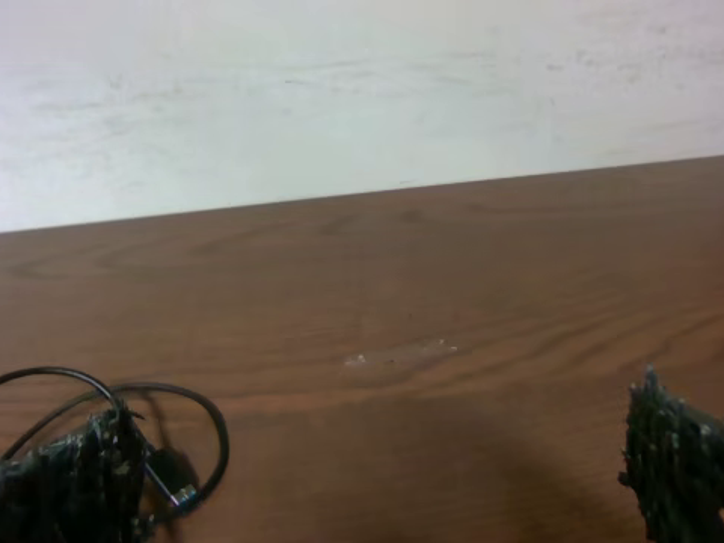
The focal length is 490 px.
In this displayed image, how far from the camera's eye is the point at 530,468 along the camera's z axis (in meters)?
0.27

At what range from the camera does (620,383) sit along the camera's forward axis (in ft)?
1.04

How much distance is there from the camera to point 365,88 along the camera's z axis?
55.2cm

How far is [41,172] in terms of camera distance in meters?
0.57

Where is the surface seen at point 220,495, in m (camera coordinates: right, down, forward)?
(-0.079, 0.125, 0.274)

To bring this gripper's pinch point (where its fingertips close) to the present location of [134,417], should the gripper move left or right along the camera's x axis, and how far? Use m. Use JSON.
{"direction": "left", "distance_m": 0.153}

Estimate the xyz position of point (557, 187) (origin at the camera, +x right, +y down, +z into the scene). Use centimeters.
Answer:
(23.6, -10.1, 58.5)

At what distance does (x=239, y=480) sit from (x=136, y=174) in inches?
16.87

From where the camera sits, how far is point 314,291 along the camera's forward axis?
44.0cm

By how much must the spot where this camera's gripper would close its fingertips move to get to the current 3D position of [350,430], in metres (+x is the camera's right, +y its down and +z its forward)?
(-0.008, 0.064, 0.210)

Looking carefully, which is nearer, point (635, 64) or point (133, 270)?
point (133, 270)

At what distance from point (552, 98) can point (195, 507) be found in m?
0.56

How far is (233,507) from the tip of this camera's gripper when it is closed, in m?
0.21

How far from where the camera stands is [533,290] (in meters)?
0.41

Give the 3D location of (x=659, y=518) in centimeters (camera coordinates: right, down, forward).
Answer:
(4.8, 4.0, 7.8)

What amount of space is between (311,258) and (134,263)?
0.617 feet

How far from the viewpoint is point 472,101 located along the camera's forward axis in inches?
22.46

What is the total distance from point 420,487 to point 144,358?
0.24 meters

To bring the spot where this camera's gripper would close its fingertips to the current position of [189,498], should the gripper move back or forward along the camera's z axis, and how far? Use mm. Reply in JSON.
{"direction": "forward", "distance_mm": 172}

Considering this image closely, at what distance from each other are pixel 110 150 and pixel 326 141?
24.8cm

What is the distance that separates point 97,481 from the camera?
0.269ft

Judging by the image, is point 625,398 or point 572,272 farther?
point 572,272

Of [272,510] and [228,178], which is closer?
[272,510]

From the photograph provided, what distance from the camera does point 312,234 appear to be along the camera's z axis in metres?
0.53

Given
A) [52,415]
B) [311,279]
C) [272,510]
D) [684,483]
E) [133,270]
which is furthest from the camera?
[133,270]

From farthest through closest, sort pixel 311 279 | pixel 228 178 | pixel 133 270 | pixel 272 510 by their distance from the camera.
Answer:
pixel 228 178, pixel 133 270, pixel 311 279, pixel 272 510

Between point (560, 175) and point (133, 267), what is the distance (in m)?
0.51
